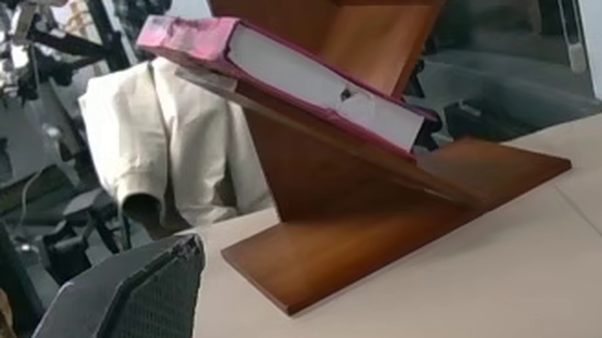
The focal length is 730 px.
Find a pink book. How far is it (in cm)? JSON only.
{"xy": [232, 48], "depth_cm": 44.9}
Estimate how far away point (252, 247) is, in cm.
70.2
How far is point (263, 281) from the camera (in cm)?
62.2
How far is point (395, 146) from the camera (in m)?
0.533
